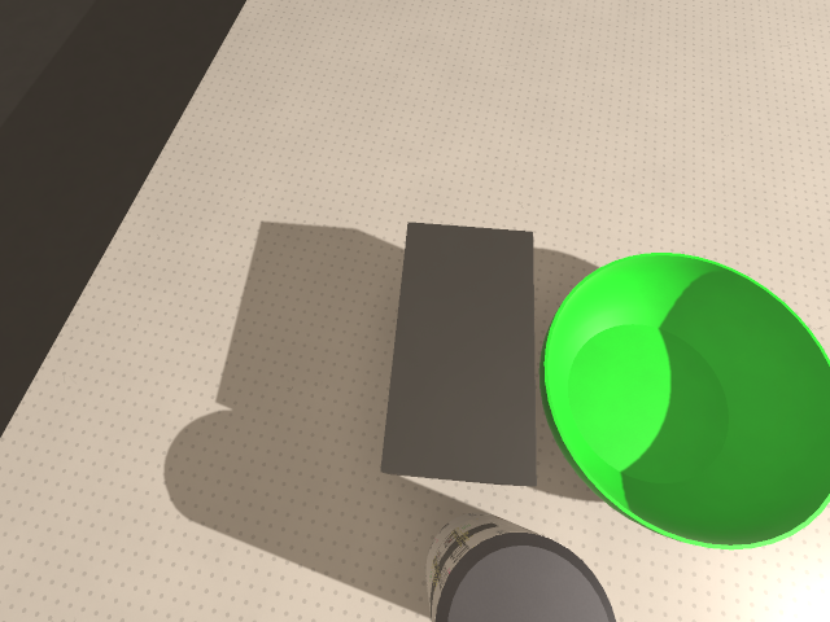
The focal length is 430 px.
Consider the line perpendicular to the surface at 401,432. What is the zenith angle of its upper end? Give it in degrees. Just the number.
0

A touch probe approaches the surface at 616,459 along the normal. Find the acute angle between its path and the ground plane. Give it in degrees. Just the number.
89

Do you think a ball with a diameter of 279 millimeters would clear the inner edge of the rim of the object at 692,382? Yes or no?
No

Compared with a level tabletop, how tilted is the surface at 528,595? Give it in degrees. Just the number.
0

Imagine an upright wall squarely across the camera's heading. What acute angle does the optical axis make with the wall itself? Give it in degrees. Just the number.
21

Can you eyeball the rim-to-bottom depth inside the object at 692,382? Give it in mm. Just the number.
52

